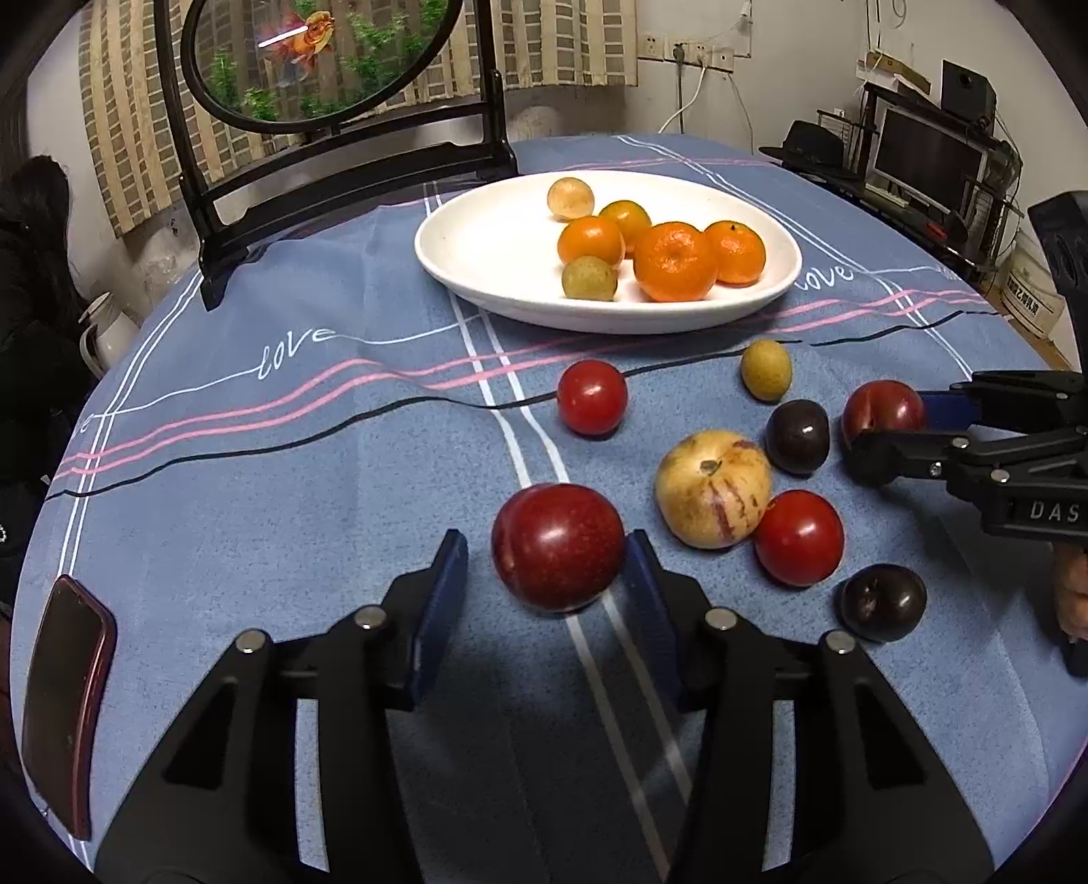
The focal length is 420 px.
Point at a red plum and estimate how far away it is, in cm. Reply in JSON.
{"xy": [557, 544], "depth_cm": 10.2}
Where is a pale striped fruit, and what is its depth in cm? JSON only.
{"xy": [712, 486], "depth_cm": 11.6}
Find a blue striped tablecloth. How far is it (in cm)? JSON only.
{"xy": [272, 477], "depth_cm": 15.9}
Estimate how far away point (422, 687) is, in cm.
6.9
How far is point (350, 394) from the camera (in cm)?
18.1
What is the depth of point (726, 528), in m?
0.113
